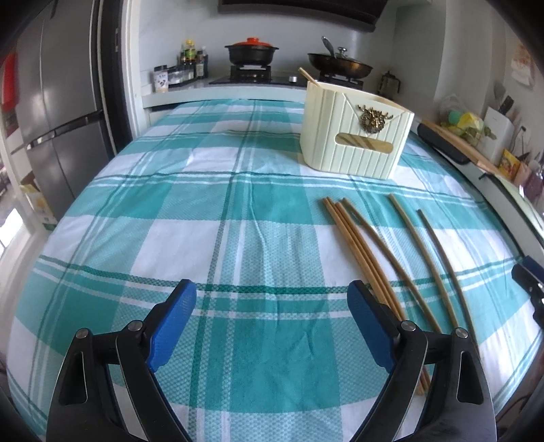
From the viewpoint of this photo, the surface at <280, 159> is 323 millimetres away.
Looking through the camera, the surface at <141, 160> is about 307 millimetres away.
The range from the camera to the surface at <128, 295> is 143 millimetres.
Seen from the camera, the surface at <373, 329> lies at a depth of 78 millimetres.
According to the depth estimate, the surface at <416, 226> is 230 millimetres from the camera.
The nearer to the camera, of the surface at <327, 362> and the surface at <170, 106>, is the surface at <327, 362>.
